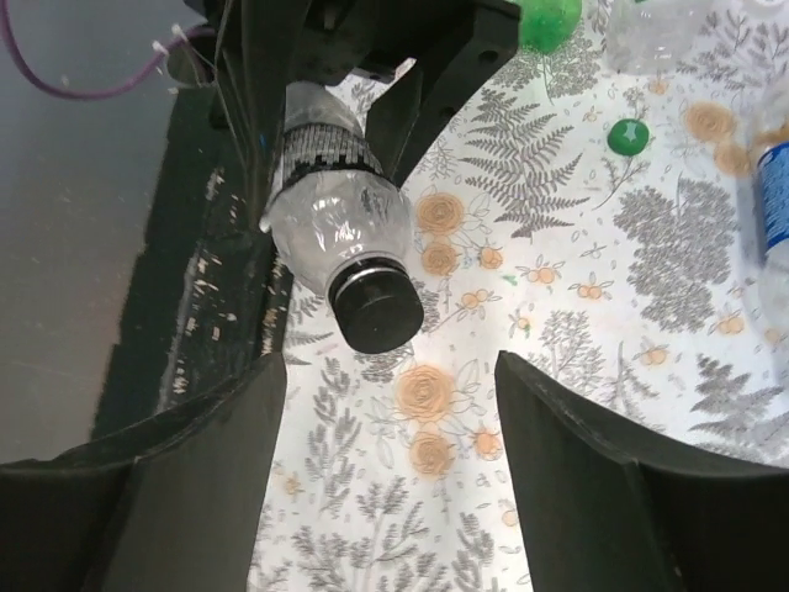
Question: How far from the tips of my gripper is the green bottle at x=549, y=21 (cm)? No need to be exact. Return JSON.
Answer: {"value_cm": 40}

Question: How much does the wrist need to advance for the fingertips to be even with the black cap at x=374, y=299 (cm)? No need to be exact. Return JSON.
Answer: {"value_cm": 2}

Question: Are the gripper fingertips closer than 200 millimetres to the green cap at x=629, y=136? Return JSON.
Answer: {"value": false}

